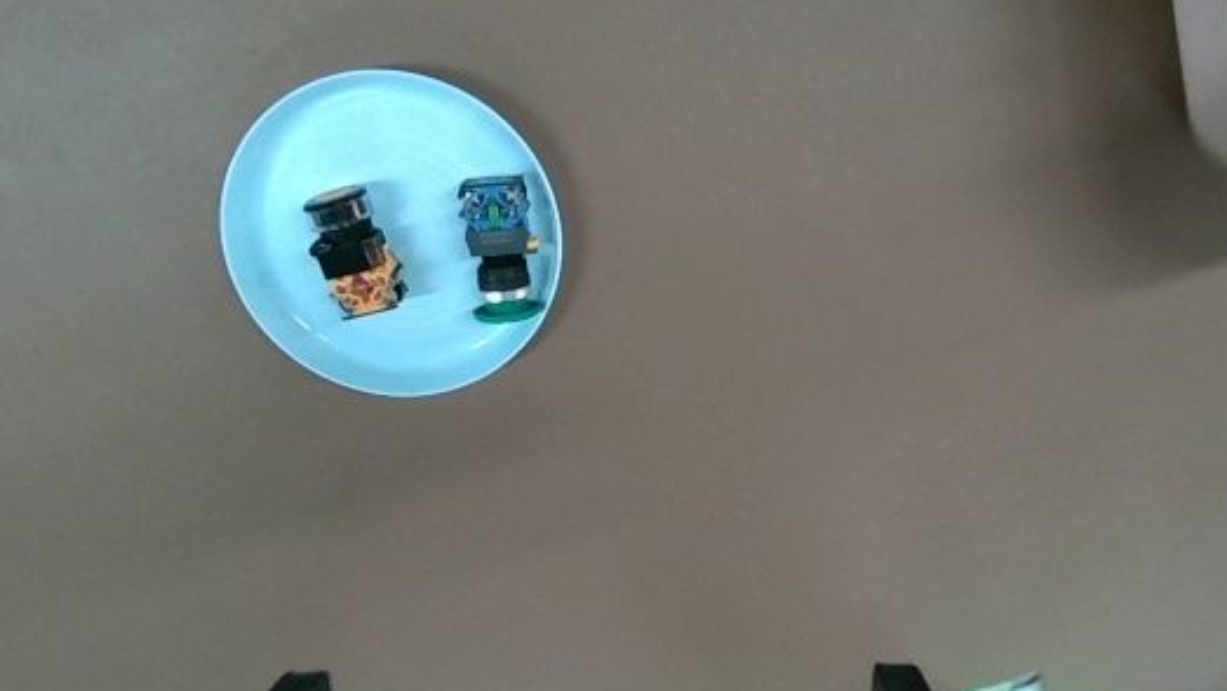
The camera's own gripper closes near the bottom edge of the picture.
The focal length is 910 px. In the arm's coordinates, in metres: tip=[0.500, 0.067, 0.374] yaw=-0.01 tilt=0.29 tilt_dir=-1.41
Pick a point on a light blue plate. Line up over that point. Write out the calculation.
Light blue plate: pixel (393, 132)
Going straight down, the gripper lands at: (611, 207)
Gap right in the picture: about -0.117 m
Gap up in the picture: about 0.047 m
Picture right, in the arm's axes = (cos(yaw), sin(yaw)) = (cos(-0.01), sin(-0.01)) = (1.000, -0.010)
Picture up, in the arm's axes = (-sin(yaw), cos(yaw)) = (0.010, 1.000)
Move = gap right * picture right + gap up * picture up = -0.117 * (1.000, -0.010) + 0.047 * (0.010, 1.000) = (-0.117, 0.048) m
Goal = tip + move = (0.500, 0.067) + (-0.117, 0.048) = (0.383, 0.115) m
Length of the move = sqrt((-0.117)^2 + 0.048^2) = 0.126 m
Lined up before the move (within 0.02 m)? 0.126 >= 0.02, so no
